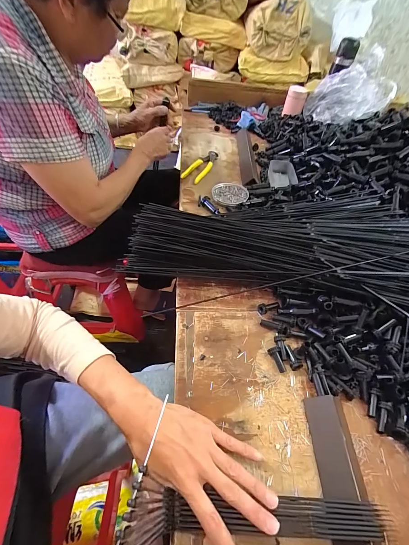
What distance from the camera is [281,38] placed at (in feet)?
5.308

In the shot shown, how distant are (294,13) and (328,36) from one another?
0.252 metres

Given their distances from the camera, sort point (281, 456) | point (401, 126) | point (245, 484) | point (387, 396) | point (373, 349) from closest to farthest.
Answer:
point (245, 484), point (281, 456), point (387, 396), point (373, 349), point (401, 126)

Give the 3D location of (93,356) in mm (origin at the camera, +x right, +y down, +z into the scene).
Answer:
(-155, 119, 353)

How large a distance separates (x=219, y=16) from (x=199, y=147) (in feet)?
4.930

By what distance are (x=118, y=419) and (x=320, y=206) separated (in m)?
0.537

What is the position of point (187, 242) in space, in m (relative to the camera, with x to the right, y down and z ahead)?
(-0.030, -0.050, 0.448)

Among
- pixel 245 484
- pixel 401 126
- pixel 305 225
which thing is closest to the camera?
pixel 245 484

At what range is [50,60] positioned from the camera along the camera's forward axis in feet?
1.685

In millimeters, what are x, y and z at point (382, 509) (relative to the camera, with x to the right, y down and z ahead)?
(183, 245, 250)

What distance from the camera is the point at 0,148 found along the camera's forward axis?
505 millimetres

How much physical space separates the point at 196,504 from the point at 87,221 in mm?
598

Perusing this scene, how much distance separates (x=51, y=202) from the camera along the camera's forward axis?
643mm

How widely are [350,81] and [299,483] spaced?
1031mm

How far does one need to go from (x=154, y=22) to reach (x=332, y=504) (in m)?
2.309

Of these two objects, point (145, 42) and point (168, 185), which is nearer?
point (168, 185)

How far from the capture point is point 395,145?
2.068ft

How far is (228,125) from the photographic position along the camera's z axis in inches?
35.74

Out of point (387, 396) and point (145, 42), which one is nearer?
point (387, 396)

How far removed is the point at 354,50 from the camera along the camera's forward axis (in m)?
0.817

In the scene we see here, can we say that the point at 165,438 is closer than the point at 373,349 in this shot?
Yes

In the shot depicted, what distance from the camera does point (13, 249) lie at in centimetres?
128.4

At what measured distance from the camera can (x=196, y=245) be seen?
0.447m
